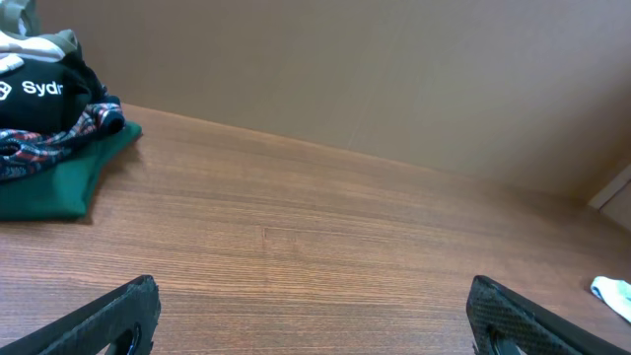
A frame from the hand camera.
### Sideways move to line up with the garment located at (49, 195), please. (Unit: cm)
24.4 left

### How far to go forward till I'm level with the garment located at (49, 195), in cm?
18.2

